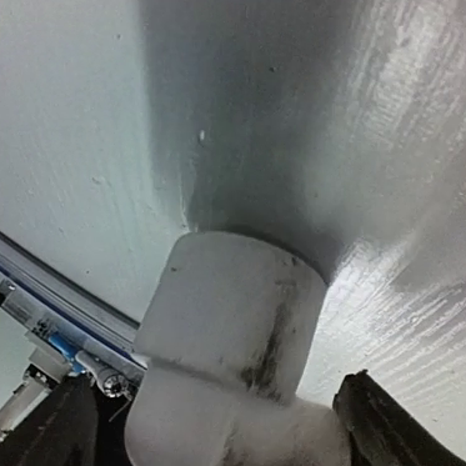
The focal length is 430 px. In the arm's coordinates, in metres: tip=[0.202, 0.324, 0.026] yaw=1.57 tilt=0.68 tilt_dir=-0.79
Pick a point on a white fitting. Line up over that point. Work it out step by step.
White fitting: at (225, 335)
Going straight down, the gripper lands at: (282, 293)
Offset right in the image ≈ -0.004 m
Offset up in the image ≈ 0.029 m, after correcting for the viewing angle (in raw pixels, the point is below the landing spot)
Image right, in the arm's axes = (cos(yaw), sin(yaw)) = (cos(1.57), sin(1.57)) = (0.001, 1.000)
Image up, in the arm's axes = (-sin(yaw), cos(yaw)) = (-1.000, 0.001)
Move = offset right × image right + offset up × image up = -0.004 × (0.001, 1.000) + 0.029 × (-1.000, 0.001) = (-0.029, -0.004) m
Target = tip + move = (0.202, 0.324) + (-0.029, -0.004) = (0.173, 0.320) m
Length of the move = √((-0.029)² + (-0.004)²) = 0.029 m
Already lined up (within 0.02 m)? 0.029 ≥ 0.02, so no
